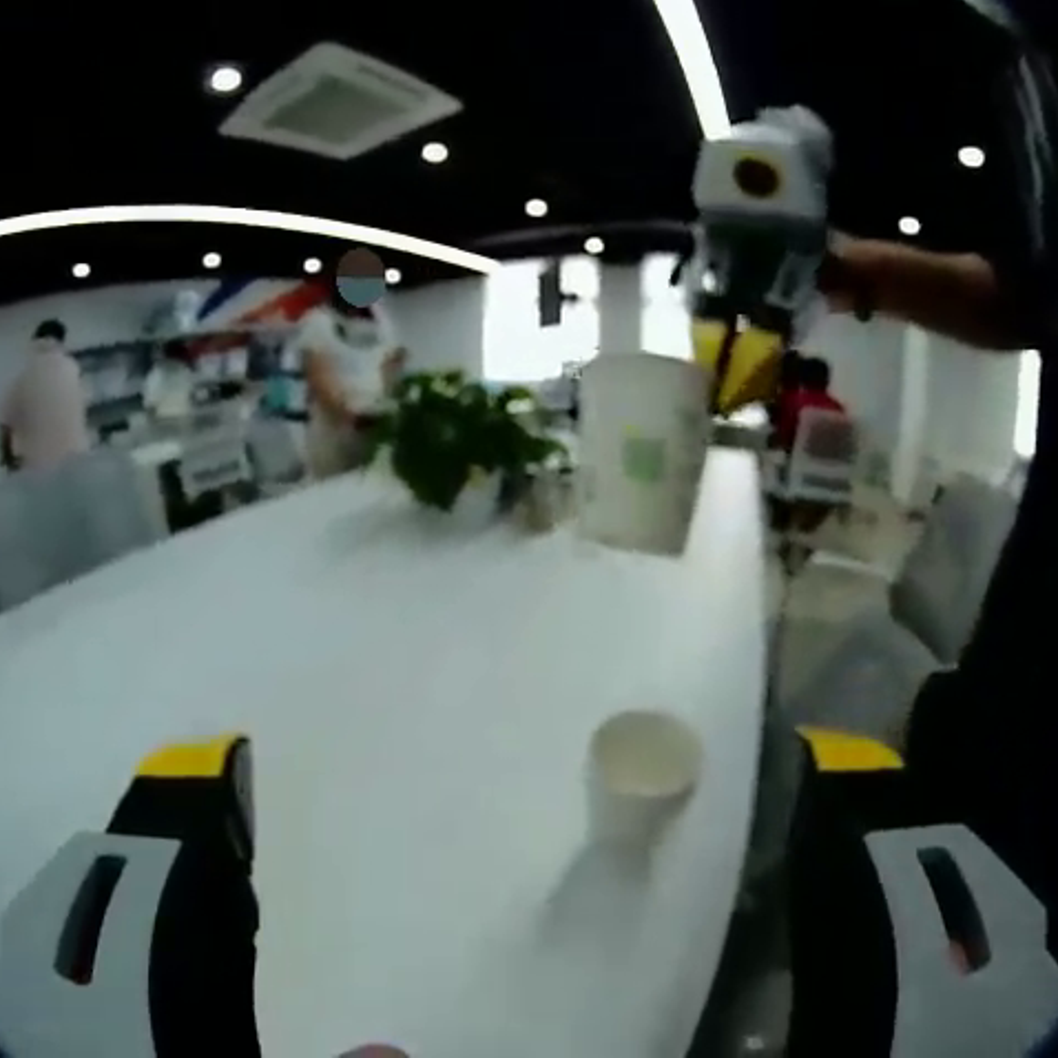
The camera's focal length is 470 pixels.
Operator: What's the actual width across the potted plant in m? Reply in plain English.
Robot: Looks like 0.331 metres.
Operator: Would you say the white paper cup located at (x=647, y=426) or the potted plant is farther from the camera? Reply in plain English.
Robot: The potted plant is deeper.
